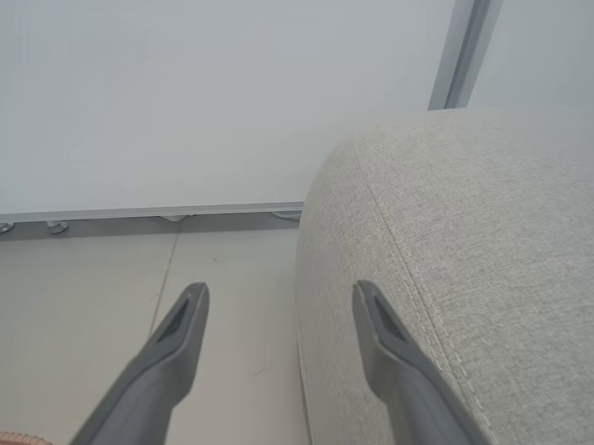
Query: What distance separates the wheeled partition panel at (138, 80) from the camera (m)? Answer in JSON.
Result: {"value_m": 0.501}
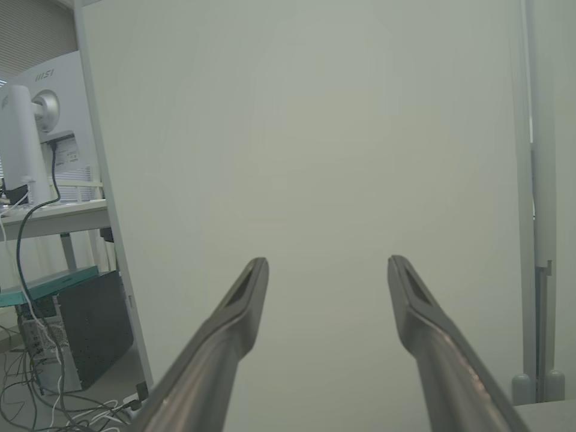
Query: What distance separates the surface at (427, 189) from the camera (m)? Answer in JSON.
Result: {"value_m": 0.588}
